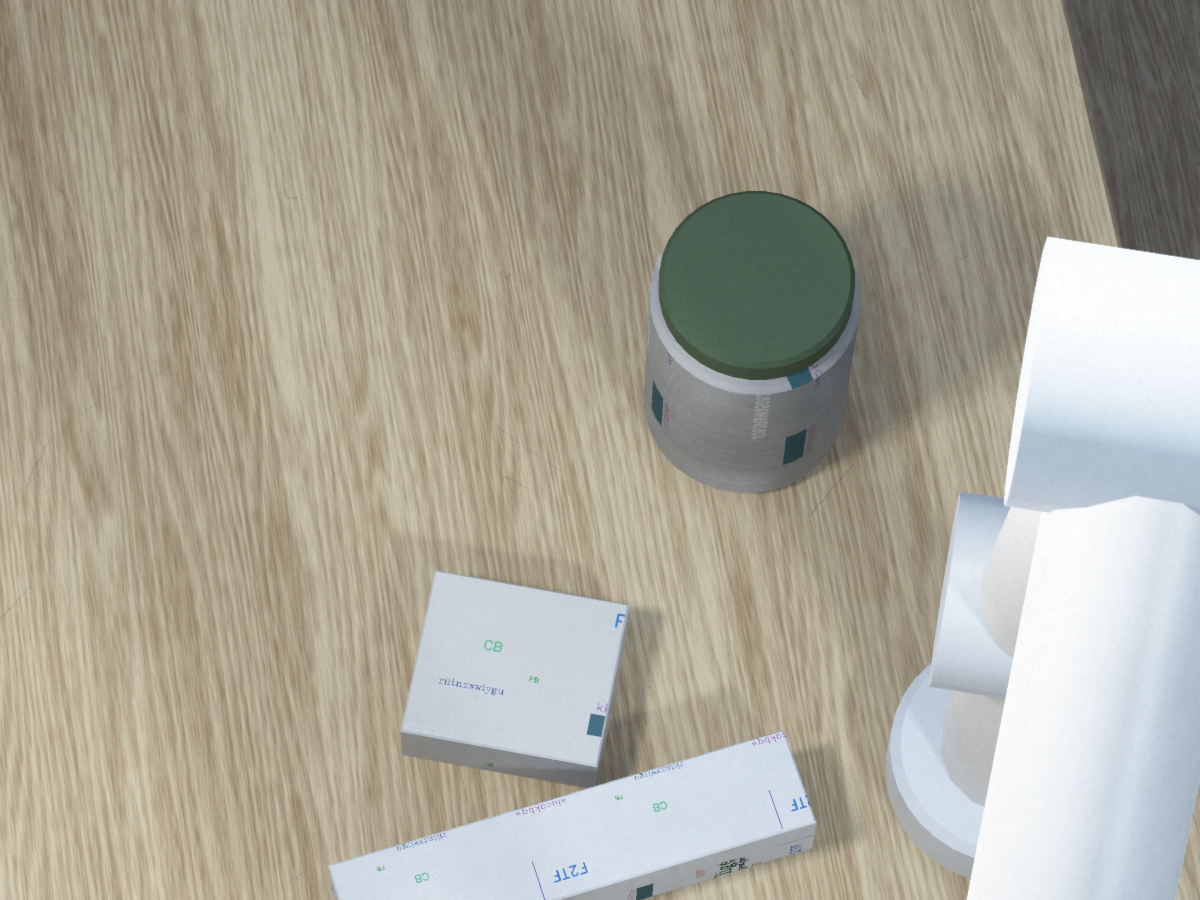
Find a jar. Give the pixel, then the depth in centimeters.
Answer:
[750,341], 186.4 centimeters

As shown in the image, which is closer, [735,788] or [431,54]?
[735,788]

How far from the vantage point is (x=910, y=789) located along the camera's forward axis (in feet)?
6.21

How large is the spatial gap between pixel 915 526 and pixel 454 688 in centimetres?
21.2

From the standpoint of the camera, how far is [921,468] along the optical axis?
198.5 cm

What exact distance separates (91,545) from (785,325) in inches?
12.45

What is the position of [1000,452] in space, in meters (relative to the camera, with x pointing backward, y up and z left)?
(-1.988, -0.001, -0.170)

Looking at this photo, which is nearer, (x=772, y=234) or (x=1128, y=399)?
(x=1128, y=399)

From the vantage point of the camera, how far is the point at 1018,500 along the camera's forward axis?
4.157 feet

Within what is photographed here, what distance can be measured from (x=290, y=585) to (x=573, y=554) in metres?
0.12

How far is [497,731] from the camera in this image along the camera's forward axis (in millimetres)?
1904

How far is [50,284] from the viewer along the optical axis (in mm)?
2012

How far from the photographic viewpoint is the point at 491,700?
1909 mm

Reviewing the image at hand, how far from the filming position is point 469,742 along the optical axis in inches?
74.90

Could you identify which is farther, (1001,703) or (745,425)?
(745,425)

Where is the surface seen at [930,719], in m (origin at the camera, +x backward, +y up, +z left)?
(-1.904, -0.109, -0.134)

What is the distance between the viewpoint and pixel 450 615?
1.92m

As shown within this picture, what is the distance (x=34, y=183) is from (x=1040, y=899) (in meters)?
0.87
